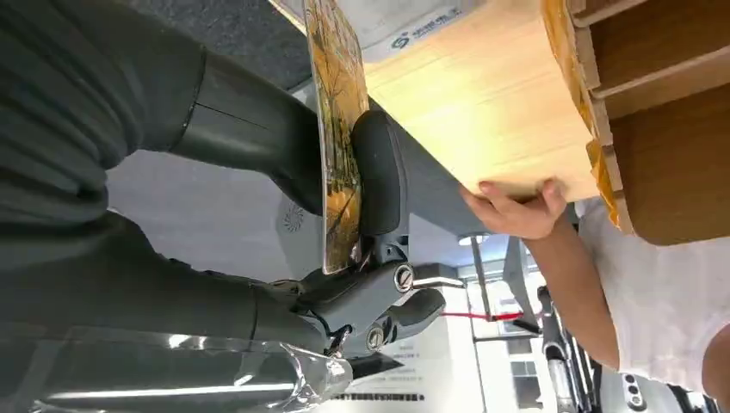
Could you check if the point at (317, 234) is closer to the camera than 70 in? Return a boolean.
true
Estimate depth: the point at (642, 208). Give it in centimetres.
around 16.0 cm
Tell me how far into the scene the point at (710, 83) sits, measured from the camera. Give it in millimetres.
around 154 mm
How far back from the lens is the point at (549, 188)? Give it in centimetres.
around 46.7 cm
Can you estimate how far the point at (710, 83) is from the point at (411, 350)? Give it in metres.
around 5.383 m
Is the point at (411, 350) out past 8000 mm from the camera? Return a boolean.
false
